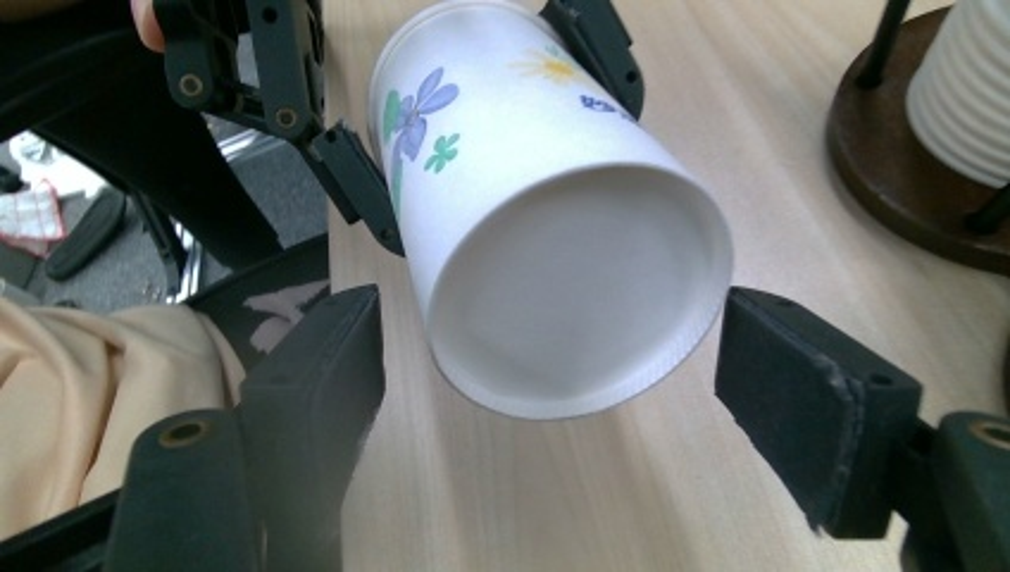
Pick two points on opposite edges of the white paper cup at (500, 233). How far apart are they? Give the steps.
Physical size ≈ 4.6 cm
Edge pixels: (422, 309), (624, 114)
Size in the image = sqrt((624 - 422)^2 + (309 - 114)^2) = 281 px
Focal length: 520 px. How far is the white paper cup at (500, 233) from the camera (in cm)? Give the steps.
Depth = focal length * physical size / size in the image = 520 * 4.6 / 281 = 8.5 cm
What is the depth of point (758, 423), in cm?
8.6
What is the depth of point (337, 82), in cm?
29.1
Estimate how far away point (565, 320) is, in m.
0.090
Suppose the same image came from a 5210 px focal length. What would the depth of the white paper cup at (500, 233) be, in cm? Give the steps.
Depth = focal length * physical size / size in the image = 5210 * 4.6 / 281 = 85.3 cm
